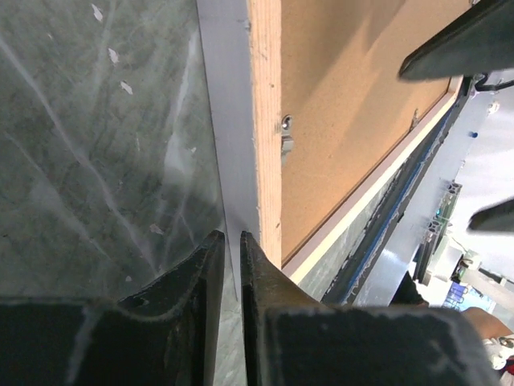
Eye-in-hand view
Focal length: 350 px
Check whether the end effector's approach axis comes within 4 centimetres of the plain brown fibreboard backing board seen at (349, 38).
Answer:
No.
